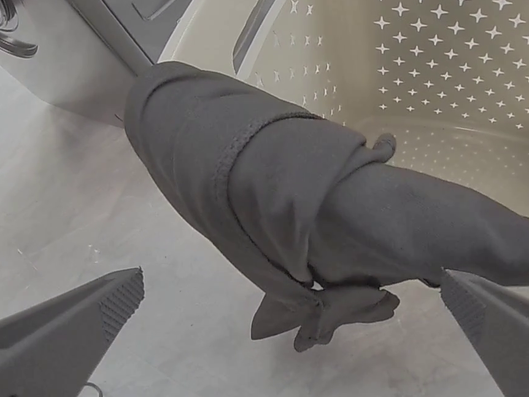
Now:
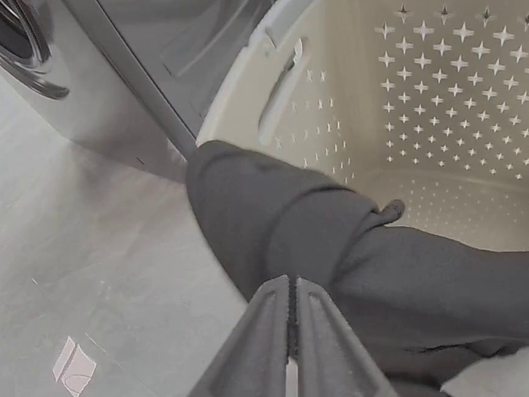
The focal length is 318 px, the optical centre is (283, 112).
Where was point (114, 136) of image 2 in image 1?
[93, 95]
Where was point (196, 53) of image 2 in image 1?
out of view
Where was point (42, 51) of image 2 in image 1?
[7, 7]
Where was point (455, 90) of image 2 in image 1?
[455, 28]
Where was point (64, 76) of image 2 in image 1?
[32, 33]
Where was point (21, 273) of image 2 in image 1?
[6, 244]
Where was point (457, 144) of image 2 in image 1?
[456, 90]
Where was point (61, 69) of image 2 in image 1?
[28, 26]
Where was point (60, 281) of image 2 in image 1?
[45, 249]
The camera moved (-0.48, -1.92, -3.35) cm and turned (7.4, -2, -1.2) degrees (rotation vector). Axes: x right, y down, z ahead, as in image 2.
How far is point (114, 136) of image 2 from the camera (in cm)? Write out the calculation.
Same point in image 1: (93, 95)
Lens distortion: too large to triangulate
Depth ≈ 53.8 cm
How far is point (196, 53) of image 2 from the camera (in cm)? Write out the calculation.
Same point in image 1: out of view, so can't triangulate
Depth ≈ 44.6 cm
